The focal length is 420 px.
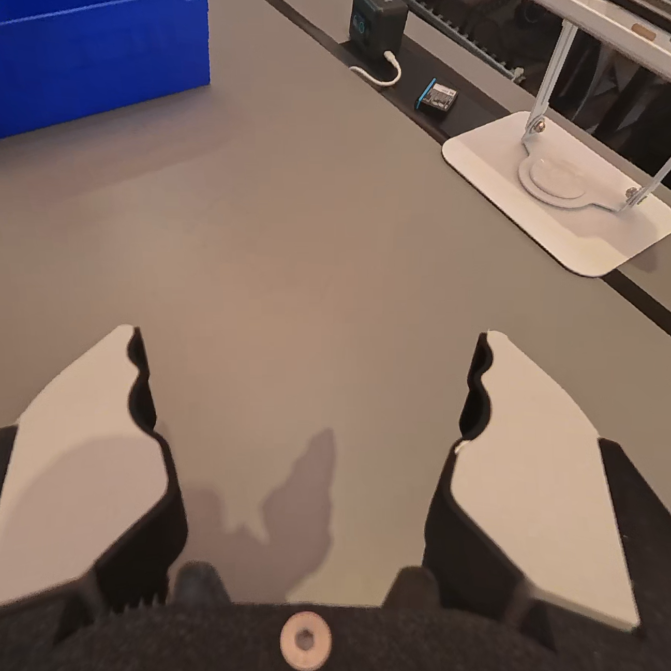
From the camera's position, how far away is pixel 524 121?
1.766 ft

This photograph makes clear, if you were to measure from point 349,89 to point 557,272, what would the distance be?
1.117 feet

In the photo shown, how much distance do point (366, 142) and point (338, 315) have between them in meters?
0.243

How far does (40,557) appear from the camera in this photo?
5.7 cm

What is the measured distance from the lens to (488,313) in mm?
387

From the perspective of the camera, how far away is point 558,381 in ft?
1.174

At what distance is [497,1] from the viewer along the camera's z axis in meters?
2.425

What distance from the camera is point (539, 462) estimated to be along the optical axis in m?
0.080

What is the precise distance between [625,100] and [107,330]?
2.162 m

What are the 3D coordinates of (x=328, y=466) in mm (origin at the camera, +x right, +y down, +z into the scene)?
(-6, 96, 298)

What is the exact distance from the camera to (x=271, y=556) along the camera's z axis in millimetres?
263

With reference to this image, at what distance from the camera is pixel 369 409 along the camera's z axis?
0.325 meters

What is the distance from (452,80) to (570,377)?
1.412 feet

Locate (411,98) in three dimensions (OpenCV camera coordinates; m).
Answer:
(0.094, -0.296, 0.547)

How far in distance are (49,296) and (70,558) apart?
358 mm

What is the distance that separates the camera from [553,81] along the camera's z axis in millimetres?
463

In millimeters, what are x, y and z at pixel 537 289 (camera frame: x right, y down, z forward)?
(188, -41, 406)
